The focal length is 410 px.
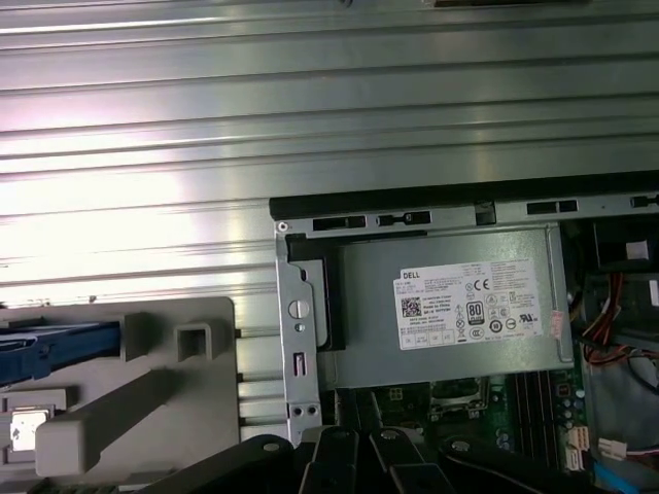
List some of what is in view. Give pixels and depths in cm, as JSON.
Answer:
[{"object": "ribbed metal worktop", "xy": [310, 124], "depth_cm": 38.3}, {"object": "disk", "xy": [51, 345], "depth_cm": 24.7}, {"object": "grey holder", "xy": [135, 413], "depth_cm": 30.0}]

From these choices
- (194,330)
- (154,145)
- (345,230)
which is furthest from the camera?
(154,145)

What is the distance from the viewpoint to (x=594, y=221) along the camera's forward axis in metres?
0.219

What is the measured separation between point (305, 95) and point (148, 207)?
180 millimetres

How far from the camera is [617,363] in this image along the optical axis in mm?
368

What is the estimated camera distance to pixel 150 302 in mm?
367

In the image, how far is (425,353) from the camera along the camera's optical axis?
21.5cm

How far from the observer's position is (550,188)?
0.211 m

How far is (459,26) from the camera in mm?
392

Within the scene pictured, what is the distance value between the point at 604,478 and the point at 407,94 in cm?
37.1

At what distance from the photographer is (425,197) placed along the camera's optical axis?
0.210 metres

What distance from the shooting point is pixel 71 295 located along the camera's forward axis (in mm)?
370

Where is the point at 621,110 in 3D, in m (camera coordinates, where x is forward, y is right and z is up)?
(0.391, 0.283, 0.138)

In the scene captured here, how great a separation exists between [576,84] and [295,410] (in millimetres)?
401

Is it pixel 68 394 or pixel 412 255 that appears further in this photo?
pixel 68 394

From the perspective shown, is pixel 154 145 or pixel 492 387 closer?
pixel 492 387

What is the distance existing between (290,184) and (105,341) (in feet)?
0.660

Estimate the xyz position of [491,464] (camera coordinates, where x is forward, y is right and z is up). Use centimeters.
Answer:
(9.6, 3.9, -5.1)
